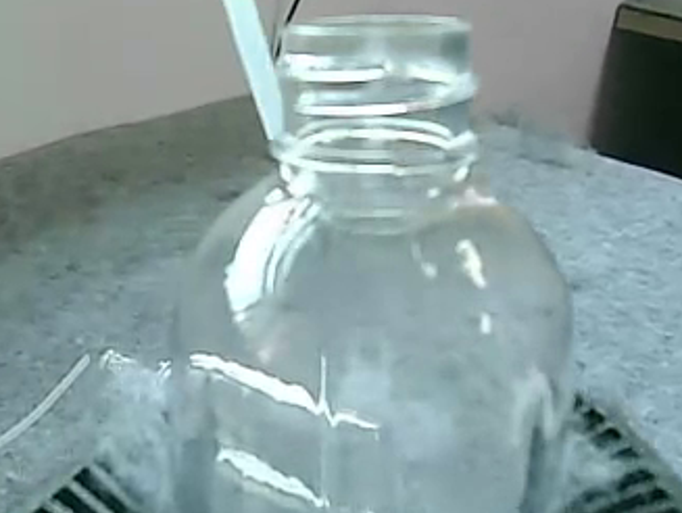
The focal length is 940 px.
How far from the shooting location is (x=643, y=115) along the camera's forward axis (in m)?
1.279

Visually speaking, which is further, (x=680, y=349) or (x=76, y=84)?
(x=76, y=84)

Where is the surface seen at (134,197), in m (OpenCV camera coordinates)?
(-0.119, -0.035, 0.536)

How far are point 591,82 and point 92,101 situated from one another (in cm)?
72.0

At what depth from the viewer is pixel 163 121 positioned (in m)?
0.653

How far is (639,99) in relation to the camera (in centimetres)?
126.8

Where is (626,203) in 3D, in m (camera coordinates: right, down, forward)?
(0.174, -0.032, 0.598)

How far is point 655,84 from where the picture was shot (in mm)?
1259

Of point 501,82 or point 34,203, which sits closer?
point 34,203

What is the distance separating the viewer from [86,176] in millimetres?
556

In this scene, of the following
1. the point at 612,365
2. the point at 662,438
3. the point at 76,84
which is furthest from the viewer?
the point at 76,84

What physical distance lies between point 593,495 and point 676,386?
1.071 ft

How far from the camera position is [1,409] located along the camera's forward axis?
1.149 ft

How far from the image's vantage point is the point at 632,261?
0.525m

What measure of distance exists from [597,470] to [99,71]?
541 mm

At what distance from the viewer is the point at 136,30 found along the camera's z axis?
61.2 cm

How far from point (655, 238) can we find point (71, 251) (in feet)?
1.067
